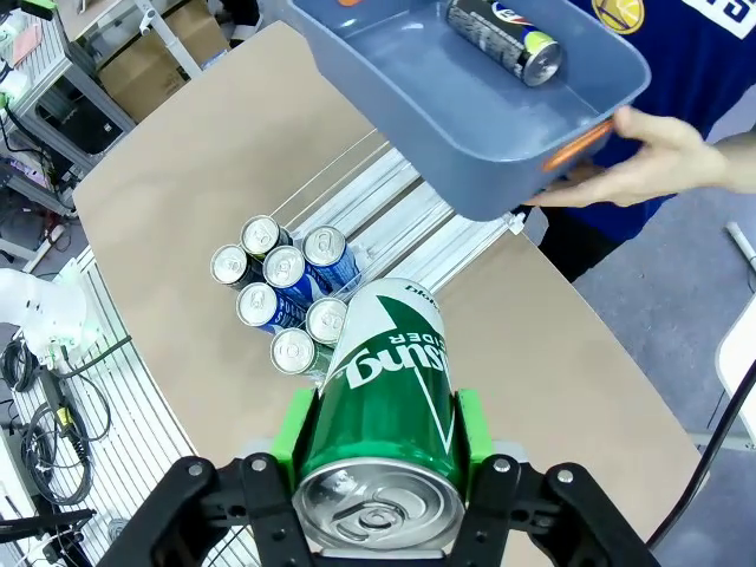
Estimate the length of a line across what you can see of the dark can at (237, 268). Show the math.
True size ≈ 4.6 cm
Endpoints: (225, 284), (248, 255)
Size in the image = sqrt((248 - 225)^2 + (284 - 255)^2) = 37 px
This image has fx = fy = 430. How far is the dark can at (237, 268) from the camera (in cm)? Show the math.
Distance = focal length * true size / size in the image = 430 * 4.6 / 37 = 53.5 cm
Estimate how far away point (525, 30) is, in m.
0.326
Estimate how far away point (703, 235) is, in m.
1.444
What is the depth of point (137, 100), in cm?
160.2
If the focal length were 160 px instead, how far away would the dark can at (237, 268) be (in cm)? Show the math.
Distance = focal length * true size / size in the image = 160 * 4.6 / 37 = 19.9 cm
